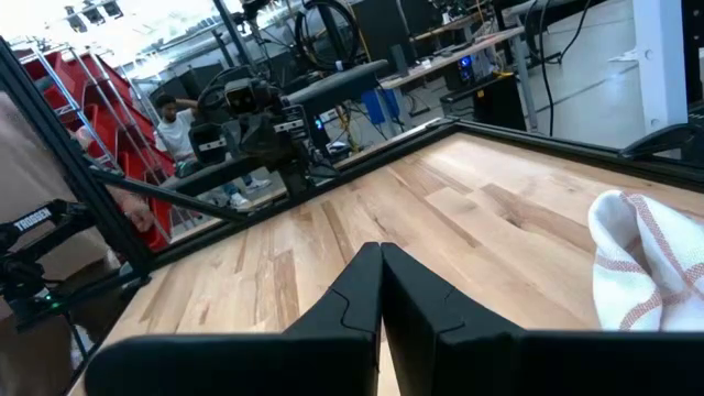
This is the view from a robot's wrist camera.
The distance from the camera to the spot at pixel (230, 323) is 43.4 centimetres.
In camera coordinates, the spot at pixel (609, 156) has a depth of 42.7 centimetres.
The distance from the spot at pixel (88, 56) to the spot at pixel (230, 323) is 338.4 centimetres.
